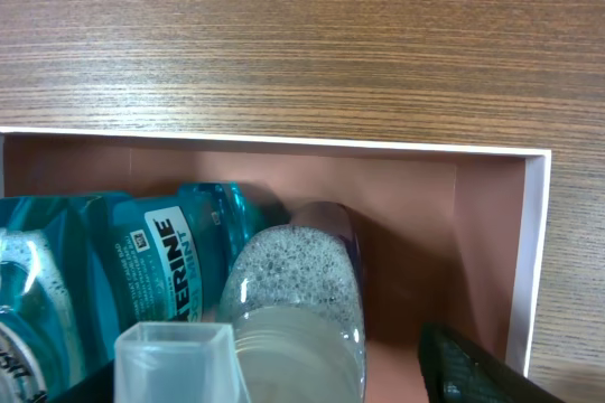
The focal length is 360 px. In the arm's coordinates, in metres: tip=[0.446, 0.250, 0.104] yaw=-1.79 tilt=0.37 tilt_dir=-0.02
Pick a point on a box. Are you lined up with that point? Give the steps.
Box: pixel (446, 202)
Where the gripper would land: (314, 333)
Offset right in the picture ≈ 0.063 m
Offset up in the picture ≈ 0.028 m
Picture right, in the arm's axes = (cos(yaw), sin(yaw)) = (cos(-1.79), sin(-1.79)) = (-0.217, -0.976)
Picture up, in the arm's axes = (-sin(yaw), cos(yaw)) = (0.976, -0.217)
Move = offset right · picture right + offset up · picture up = 0.063 · (-0.217, -0.976) + 0.028 · (0.976, -0.217) = (0.014, -0.068) m
New position = tip + move = (0.446, 0.250) + (0.014, -0.068) = (0.460, 0.182) m
Distance to move = √(0.014² + (-0.068)²) = 0.069 m
Lined up (within 0.02 m)? 0.069 ≥ 0.02, so no
